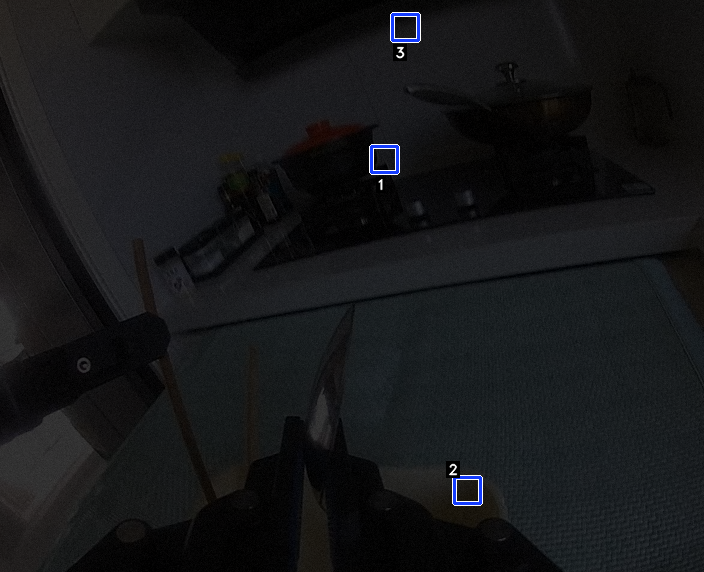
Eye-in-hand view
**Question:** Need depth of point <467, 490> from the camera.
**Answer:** Roughly 0.134 m.

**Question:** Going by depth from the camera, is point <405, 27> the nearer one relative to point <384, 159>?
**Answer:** yep

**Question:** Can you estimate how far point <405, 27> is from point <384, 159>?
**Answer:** Somewhere around 0.401 m.

